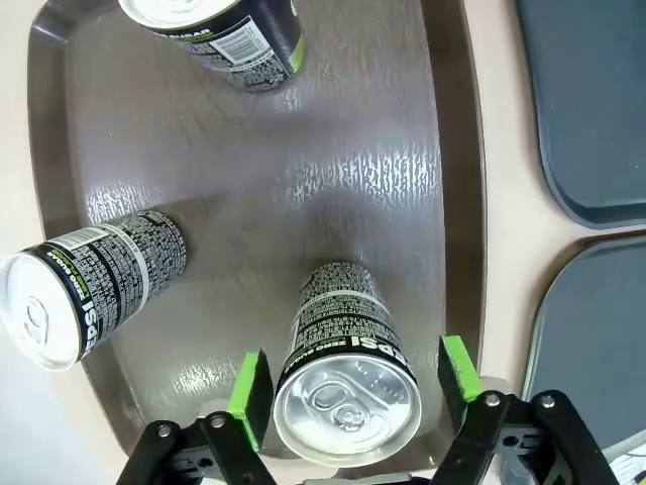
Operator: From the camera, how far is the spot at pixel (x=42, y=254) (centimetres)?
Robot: 11.2 centimetres
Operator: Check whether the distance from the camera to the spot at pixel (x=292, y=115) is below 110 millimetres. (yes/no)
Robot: no
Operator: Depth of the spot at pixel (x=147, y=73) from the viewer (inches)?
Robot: 7.8 inches
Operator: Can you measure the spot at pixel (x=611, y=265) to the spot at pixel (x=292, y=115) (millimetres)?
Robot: 260 millimetres
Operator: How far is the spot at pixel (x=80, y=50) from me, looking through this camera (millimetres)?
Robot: 192 millimetres
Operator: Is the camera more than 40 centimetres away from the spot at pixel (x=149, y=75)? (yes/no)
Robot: no
